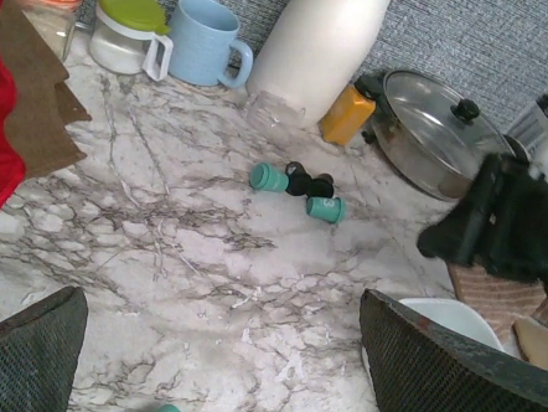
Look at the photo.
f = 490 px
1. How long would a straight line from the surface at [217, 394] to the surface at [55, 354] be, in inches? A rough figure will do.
Estimated: 13 inches.
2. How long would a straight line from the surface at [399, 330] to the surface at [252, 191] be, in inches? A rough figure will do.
Estimated: 20 inches.
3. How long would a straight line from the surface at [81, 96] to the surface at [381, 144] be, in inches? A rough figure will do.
Estimated: 19 inches.
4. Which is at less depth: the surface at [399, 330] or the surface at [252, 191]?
The surface at [399, 330] is closer.
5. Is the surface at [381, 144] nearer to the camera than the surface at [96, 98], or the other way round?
The surface at [96, 98] is nearer the lens.
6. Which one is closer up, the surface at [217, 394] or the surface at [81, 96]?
The surface at [217, 394], it seems.
